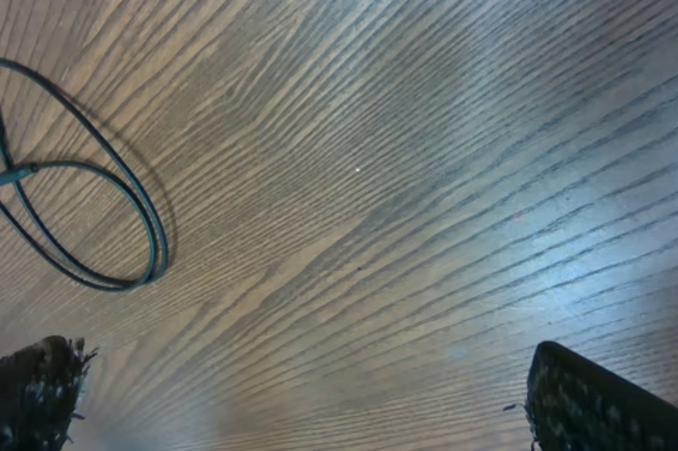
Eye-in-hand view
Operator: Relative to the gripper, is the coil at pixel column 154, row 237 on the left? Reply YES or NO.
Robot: YES
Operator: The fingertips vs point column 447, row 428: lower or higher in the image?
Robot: higher
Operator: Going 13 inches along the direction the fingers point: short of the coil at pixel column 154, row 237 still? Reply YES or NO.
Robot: NO
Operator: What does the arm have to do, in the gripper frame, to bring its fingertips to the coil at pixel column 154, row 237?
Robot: left by 4.1 inches, down by 3.2 inches and forward by 7.7 inches
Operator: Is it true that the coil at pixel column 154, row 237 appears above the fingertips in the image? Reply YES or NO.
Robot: YES
